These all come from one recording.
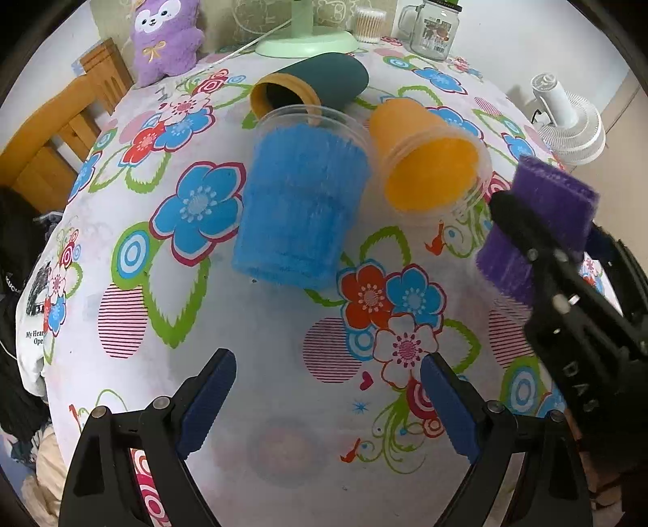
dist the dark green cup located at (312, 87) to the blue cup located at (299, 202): 4.6 inches
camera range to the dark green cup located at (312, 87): 5.6 inches
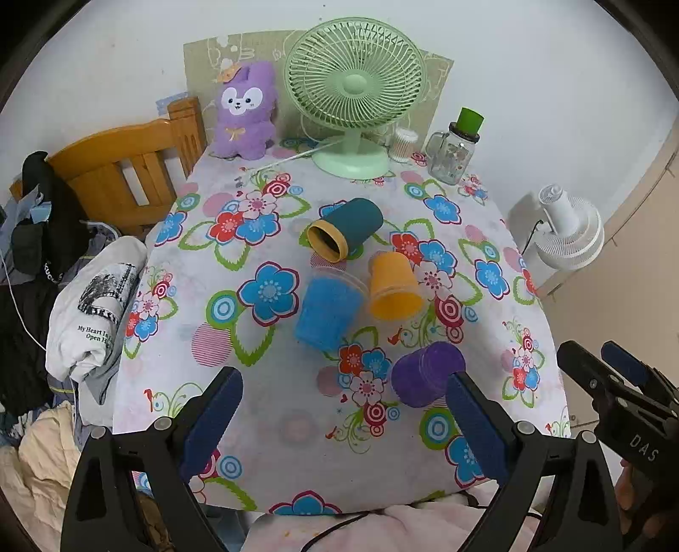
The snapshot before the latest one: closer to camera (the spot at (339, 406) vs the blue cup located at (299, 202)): The blue cup located at (299, 202)
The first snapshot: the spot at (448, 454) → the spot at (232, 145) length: 11.4 inches
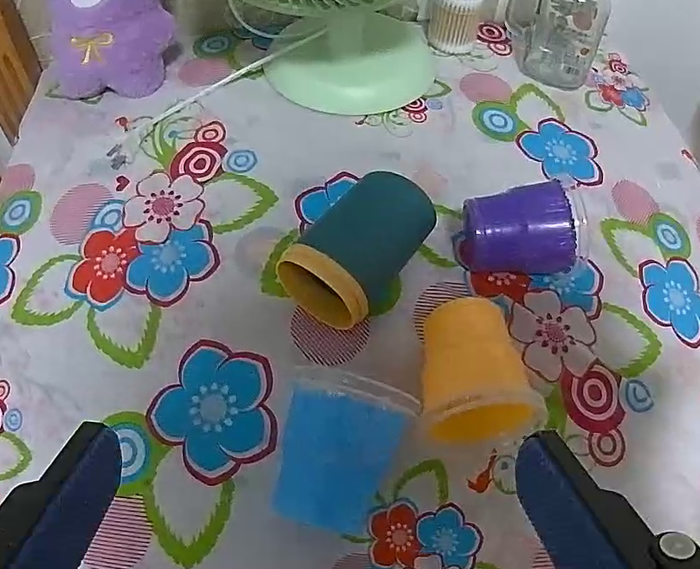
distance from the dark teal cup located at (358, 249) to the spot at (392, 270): 1.3 inches
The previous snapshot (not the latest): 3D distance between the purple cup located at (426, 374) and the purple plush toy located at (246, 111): 21.5 inches
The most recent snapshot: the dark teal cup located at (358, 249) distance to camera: 13.2 inches
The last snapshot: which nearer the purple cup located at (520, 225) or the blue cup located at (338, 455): The blue cup
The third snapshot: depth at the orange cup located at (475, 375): 11.0 inches
